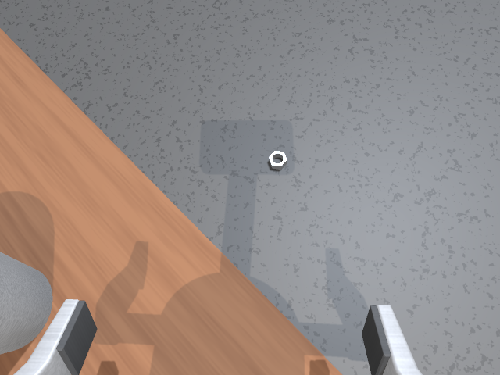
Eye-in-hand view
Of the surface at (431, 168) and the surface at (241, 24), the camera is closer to the surface at (431, 168).
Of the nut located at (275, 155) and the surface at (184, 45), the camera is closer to the nut located at (275, 155).
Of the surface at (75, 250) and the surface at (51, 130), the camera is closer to the surface at (75, 250).
